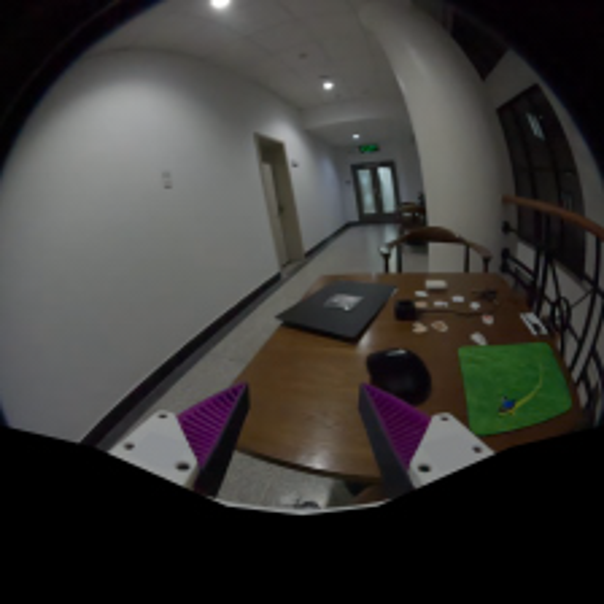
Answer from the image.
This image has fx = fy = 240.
dist pixel (443, 176) to the dark laptop at pixel (338, 314):
1.47 m.
measured depth of pixel (405, 211):
3.82 m.
closest to lens, pixel (421, 144) or pixel (346, 265):
Pixel (421, 144).
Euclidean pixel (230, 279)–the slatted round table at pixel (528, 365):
Can't see any slatted round table.
closest to lens, pixel (427, 362) or the door at pixel (276, 203):
Pixel (427, 362).
